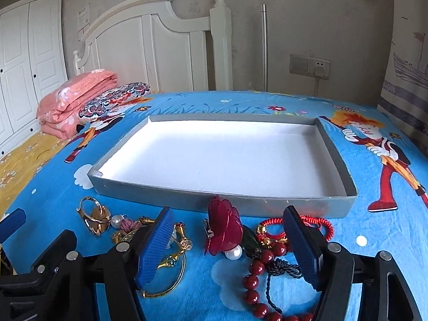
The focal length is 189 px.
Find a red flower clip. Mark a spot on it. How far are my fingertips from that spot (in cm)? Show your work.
Where the fingertips would meet: at (230, 214), depth ≈ 12.9 cm
Red flower clip: at (224, 231), depth ≈ 12.2 cm
Ahead = object depth - fingertip depth = 12.2 - 12.9 = -0.7 cm
Right of the fingertips ≈ -0.4 cm
Down from the fingertips ≈ 1.0 cm
Straight-line distance = √(ahead² + right² + down²) = √((-0.7)² + (-0.4)² + 1.0²) = 1.3 cm
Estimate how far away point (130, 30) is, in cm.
80.2
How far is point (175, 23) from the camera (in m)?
0.712
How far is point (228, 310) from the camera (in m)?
0.103
